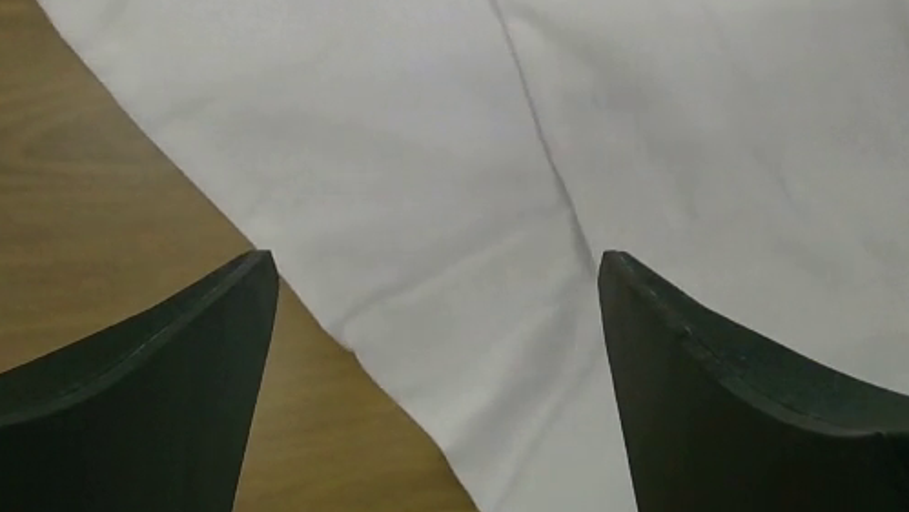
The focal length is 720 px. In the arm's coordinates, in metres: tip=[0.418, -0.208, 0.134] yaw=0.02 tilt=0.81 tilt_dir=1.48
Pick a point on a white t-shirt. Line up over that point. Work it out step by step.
White t-shirt: at (463, 42)
Where the gripper would land: (411, 207)
Error right in the picture ≈ 0.019 m
Error up in the picture ≈ 0.059 m
Picture right, in the arm's axes = (cos(yaw), sin(yaw)) = (cos(0.02), sin(0.02)) = (1.000, 0.020)
Picture up, in the arm's axes = (-sin(yaw), cos(yaw)) = (-0.020, 1.000)
Move = error right · picture right + error up · picture up = 0.019 · (1.000, 0.020) + 0.059 · (-0.020, 1.000) = (0.018, 0.059) m
New position = tip + move = (0.418, -0.208) + (0.018, 0.059) = (0.436, -0.149) m
Length of the move = √(0.018² + 0.059²) = 0.062 m
Lined up already (within 0.02 m)? 0.062 ≥ 0.02, so no
